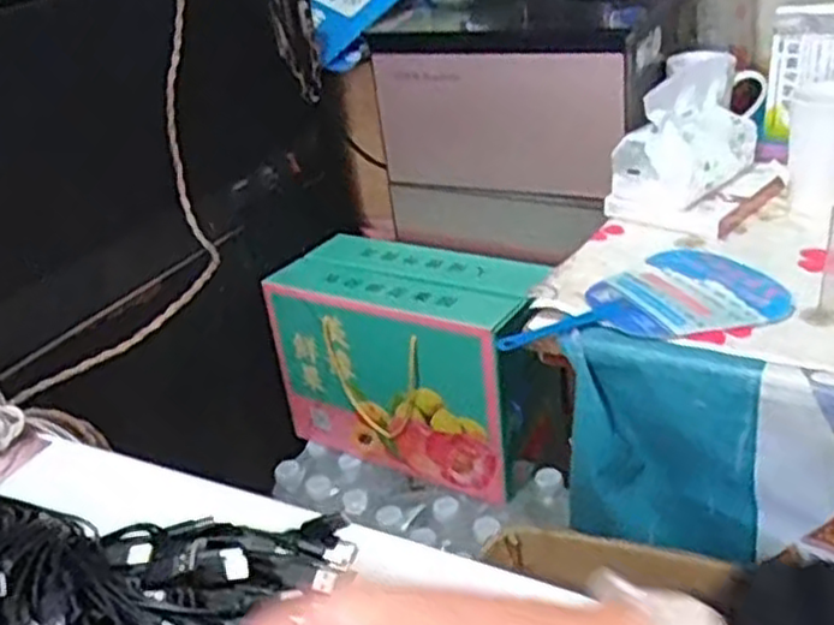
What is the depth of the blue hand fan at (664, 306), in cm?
77.5
